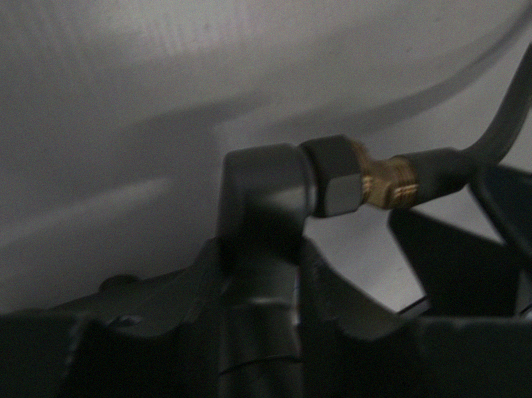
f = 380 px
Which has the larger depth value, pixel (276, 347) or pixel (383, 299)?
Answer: Pixel (383, 299).
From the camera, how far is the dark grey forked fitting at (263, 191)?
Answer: Around 12.0 cm.
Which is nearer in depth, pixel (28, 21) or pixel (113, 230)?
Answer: Pixel (28, 21).
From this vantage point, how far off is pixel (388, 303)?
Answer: Around 31.6 cm.
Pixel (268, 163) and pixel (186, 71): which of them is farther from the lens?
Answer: Pixel (186, 71).
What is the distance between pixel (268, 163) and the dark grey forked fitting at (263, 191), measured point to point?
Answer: Around 0.9 cm.
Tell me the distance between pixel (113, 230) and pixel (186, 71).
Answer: Around 7.9 cm.
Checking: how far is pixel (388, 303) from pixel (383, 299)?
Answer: Around 1.2 cm.
